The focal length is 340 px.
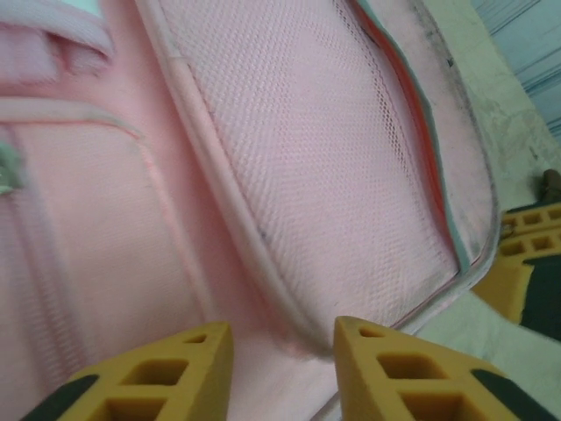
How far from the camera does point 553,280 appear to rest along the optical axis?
0.486 feet

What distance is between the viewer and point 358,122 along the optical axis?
5.31 inches

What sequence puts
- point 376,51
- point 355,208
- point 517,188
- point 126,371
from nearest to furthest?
point 126,371, point 355,208, point 376,51, point 517,188

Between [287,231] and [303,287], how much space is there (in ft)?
0.057

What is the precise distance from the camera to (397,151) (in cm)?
14.2

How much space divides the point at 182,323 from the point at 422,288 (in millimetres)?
86

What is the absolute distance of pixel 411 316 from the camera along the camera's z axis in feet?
0.401

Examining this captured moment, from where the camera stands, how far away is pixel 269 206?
0.333 ft

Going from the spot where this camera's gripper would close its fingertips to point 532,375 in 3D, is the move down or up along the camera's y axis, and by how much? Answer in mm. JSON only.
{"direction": "down", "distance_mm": 115}

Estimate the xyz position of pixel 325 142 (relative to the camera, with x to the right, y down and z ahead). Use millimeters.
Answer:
(17, -23, 122)

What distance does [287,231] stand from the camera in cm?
10.2

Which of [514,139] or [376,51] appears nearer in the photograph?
[376,51]

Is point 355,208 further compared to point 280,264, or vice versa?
point 355,208

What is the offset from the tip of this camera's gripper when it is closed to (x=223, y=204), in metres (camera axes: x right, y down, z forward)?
(-0.016, -0.035, 0.007)

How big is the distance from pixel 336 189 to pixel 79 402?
91 mm

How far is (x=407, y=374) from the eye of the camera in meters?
0.074

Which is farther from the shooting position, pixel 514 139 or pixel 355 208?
pixel 514 139

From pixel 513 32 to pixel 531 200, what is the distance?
0.293m

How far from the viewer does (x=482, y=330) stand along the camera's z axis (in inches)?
11.29

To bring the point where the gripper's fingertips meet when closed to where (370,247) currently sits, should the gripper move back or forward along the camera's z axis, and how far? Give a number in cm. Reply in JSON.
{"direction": "forward", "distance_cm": 2.8}

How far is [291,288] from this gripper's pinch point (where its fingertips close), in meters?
0.013

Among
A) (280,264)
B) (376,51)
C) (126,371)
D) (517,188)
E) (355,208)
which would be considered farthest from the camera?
(517,188)

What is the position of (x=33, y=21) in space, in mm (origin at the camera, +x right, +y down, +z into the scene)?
(-63, -48, 87)

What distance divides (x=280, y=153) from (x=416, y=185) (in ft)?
0.218

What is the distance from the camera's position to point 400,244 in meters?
0.128

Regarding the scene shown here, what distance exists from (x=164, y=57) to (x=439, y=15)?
0.441m

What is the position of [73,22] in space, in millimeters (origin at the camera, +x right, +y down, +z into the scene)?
(-56, -51, 93)
